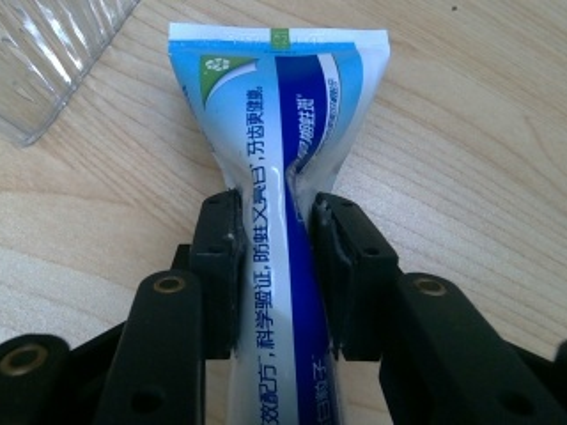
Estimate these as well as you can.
Work out how far the spot at (408, 383) is from the camera's viewpoint. -> 6.4 cm.
For this image, determine the depth of the spot at (431, 131). -> 13.4 cm.
how far away is the spot at (163, 280) from the camera in this shot -> 7.0 cm.
How far does the camera sit from the spot at (302, 234)? -> 8.4 cm.
What distance is the spot at (284, 298) from the camera at? -> 8.0 cm.
Work out how far the spot at (550, 139) is from the camera's viewpoint. -> 14.2 cm.
Is the gap between the camera and the spot at (387, 351) smaller than 3 cm? Answer yes or no. -> No.
